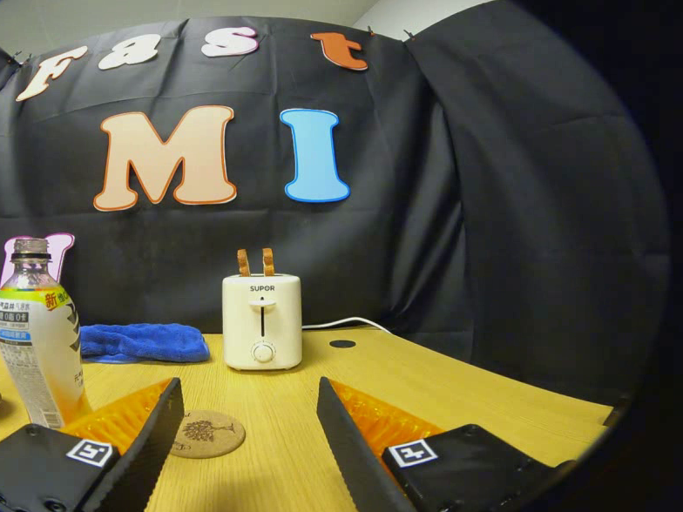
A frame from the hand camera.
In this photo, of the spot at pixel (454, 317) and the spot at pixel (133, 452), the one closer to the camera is the spot at pixel (133, 452).
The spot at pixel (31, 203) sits 18.7 inches from the camera.
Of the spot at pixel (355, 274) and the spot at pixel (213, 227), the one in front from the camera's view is the spot at pixel (213, 227).
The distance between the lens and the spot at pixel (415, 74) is 42.0 inches.
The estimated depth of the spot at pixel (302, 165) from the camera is 33.7 inches.
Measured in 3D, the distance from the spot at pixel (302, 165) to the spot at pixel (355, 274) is 17.0 inches.
